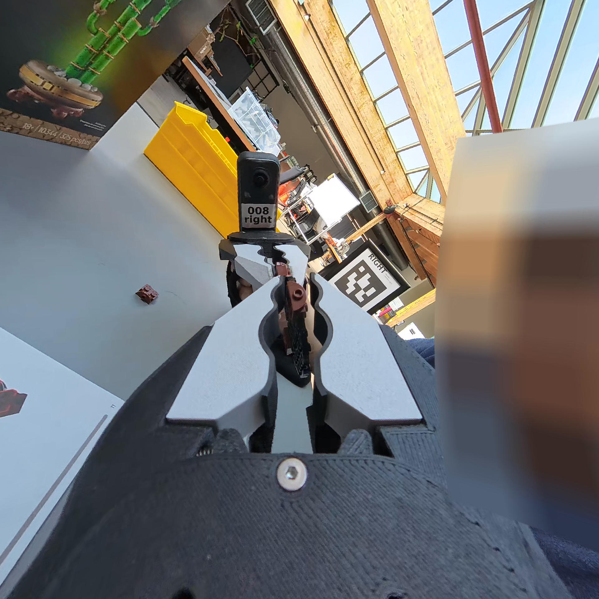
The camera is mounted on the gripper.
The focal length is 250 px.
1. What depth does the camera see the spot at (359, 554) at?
4.1 centimetres.
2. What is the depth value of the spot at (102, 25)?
20.4 centimetres.
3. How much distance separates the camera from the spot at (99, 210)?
27.4 centimetres.
